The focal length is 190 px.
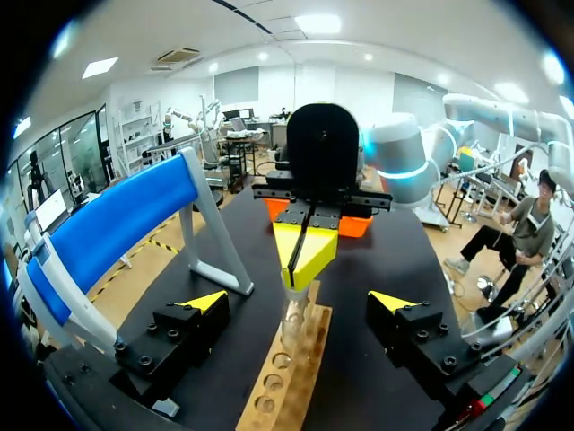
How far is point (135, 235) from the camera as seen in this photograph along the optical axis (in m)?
0.156

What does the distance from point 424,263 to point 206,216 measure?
513mm

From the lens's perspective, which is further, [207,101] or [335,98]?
[207,101]

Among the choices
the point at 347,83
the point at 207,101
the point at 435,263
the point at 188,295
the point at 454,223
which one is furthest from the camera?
the point at 207,101

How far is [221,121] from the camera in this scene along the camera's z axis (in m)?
2.632

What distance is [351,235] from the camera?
0.504m

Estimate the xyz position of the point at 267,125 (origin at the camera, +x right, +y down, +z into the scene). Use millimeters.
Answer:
(-796, -2787, 4770)

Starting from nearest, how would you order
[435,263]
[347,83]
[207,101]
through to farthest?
1. [435,263]
2. [347,83]
3. [207,101]

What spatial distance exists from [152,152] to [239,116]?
10.754ft

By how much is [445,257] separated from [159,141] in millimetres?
5917

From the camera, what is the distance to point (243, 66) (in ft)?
12.677

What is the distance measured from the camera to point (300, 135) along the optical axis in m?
0.159

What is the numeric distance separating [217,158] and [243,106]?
340.6cm

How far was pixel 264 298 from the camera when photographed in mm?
345

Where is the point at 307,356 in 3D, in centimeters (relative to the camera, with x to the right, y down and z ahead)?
(1.7, 19.8, 24.0)

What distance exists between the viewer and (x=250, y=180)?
9.238 ft

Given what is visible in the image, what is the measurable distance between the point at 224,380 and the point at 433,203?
2.902 metres

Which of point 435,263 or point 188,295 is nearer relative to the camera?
point 188,295

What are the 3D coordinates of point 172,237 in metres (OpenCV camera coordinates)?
(-1.266, 0.128, 1.656)

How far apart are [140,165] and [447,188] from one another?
6882 millimetres

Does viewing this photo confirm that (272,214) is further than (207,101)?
No

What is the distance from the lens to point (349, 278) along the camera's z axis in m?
0.387

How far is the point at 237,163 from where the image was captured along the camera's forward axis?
257.1 centimetres
